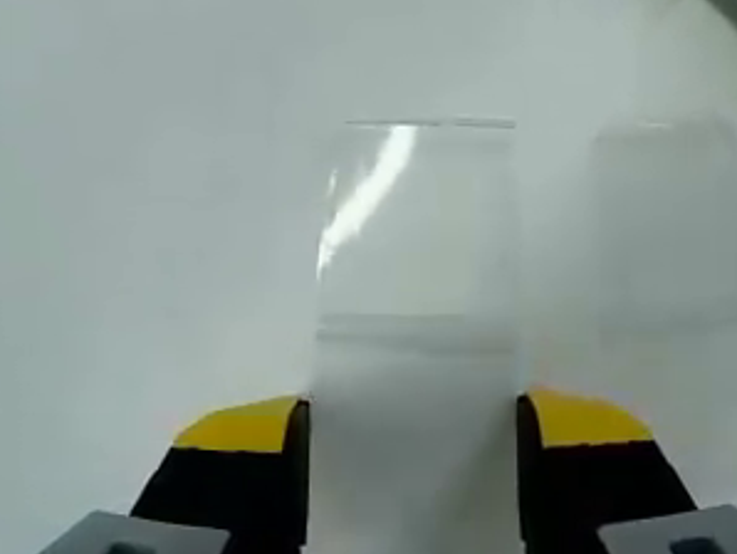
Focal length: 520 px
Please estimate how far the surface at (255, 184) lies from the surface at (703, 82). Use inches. ~5.6 inches
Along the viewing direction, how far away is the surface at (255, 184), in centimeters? ~14.0 centimeters
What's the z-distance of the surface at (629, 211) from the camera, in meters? ~0.130 meters
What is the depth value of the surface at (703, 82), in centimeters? ~13.1 centimeters
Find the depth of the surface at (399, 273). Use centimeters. ~13.4 centimeters
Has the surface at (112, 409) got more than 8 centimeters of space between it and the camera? yes
